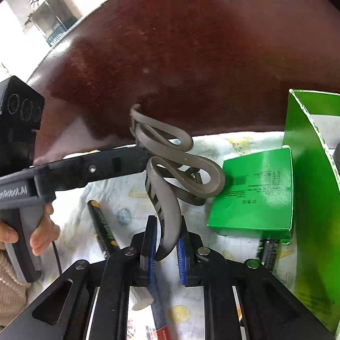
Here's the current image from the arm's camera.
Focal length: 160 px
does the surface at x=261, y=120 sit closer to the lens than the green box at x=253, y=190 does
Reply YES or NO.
NO.
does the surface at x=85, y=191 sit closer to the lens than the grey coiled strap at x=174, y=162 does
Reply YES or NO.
NO.
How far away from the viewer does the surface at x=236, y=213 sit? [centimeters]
About 9.6 centimeters.
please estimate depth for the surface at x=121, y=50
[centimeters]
About 9.5 centimeters.
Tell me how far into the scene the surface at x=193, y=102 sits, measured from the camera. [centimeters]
About 12.6 centimeters.
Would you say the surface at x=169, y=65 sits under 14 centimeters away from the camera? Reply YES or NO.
YES.
